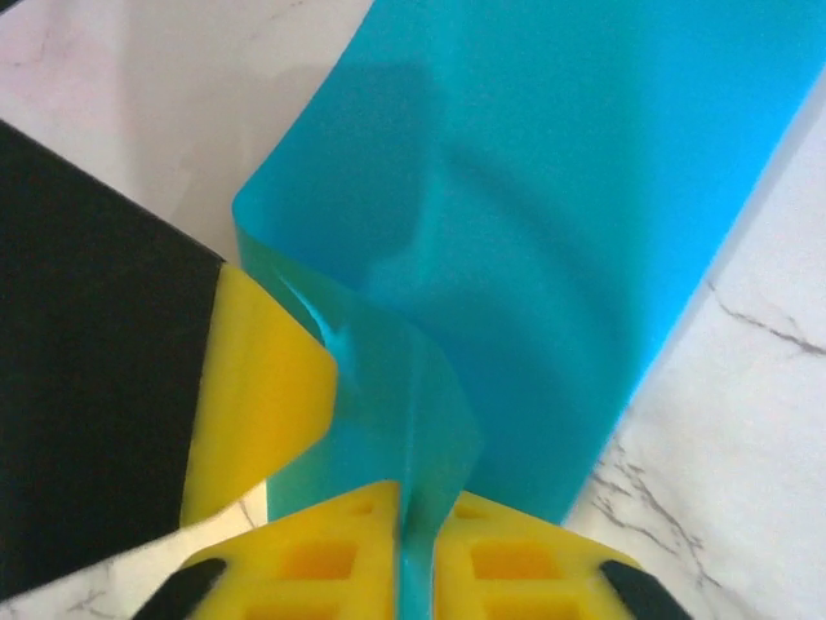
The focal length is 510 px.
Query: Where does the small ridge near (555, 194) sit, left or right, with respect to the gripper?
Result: right
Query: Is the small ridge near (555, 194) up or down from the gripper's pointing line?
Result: up
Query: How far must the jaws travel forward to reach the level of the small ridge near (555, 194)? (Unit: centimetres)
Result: roughly 3.1 centimetres
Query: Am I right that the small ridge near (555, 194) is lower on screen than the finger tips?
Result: no
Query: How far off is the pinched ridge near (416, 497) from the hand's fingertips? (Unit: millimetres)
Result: roughly 6 millimetres
